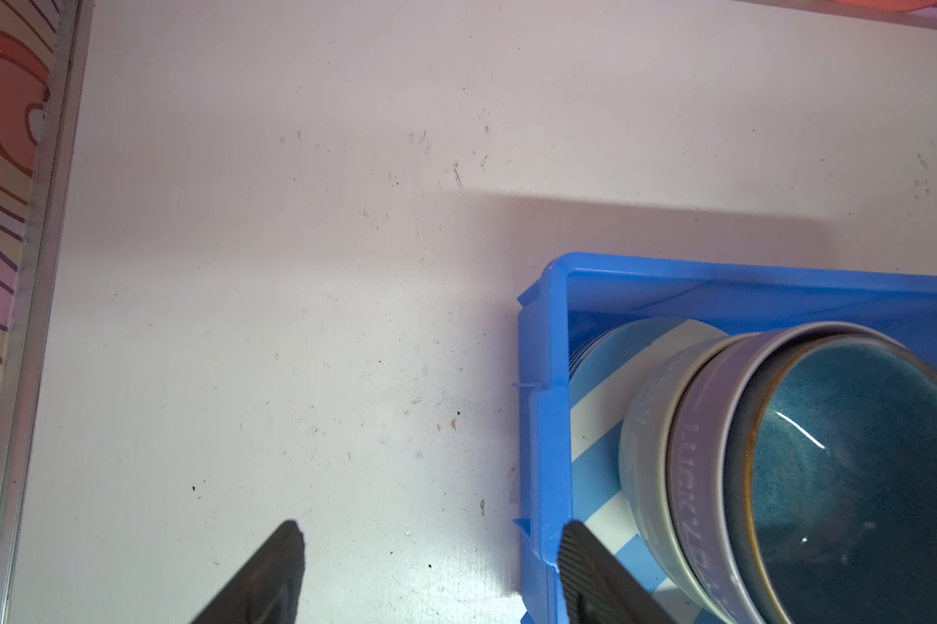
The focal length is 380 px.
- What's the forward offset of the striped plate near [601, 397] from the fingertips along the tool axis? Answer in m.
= 0.157
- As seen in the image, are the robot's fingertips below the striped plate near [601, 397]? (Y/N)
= Y
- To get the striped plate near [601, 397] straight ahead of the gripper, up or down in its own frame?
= down
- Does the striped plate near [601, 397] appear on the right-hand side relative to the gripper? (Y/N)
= Y
